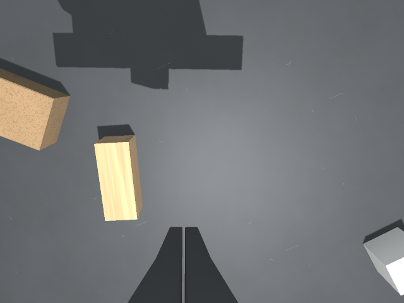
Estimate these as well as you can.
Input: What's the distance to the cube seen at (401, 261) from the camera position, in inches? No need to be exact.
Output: The depth of the cube seen at (401, 261) is 10 in.
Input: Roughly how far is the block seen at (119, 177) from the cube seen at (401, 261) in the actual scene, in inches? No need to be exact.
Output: Taking depth into account, the block seen at (119, 177) and the cube seen at (401, 261) are 10 in apart.
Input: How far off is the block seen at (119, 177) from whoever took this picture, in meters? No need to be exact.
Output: The z-distance from the camera to the block seen at (119, 177) is 0.24 m.
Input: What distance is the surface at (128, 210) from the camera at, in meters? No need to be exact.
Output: The range from the camera to the surface at (128, 210) is 0.25 m.
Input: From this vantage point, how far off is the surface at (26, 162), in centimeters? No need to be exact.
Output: Looking through the camera, the surface at (26, 162) is about 27 cm away.
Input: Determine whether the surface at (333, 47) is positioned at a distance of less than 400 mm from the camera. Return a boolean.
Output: True
